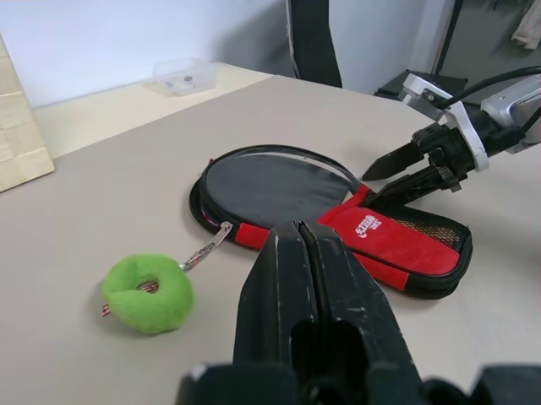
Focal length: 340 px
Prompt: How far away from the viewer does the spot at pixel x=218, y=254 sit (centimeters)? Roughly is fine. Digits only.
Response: 29

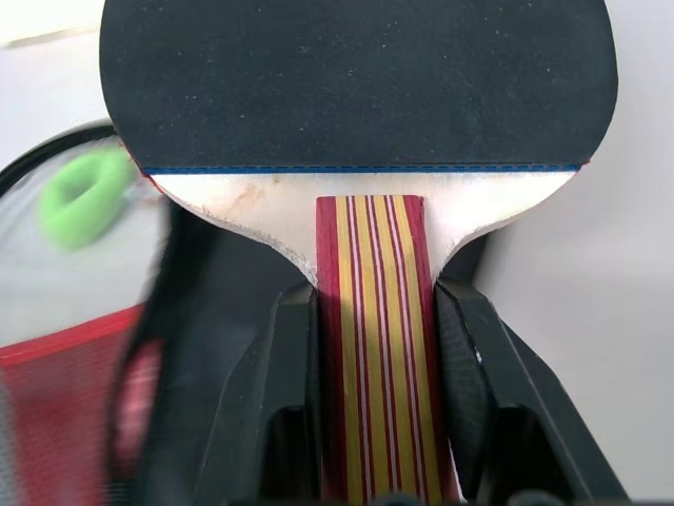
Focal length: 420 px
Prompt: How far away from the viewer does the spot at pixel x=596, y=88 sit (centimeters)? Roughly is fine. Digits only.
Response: 11

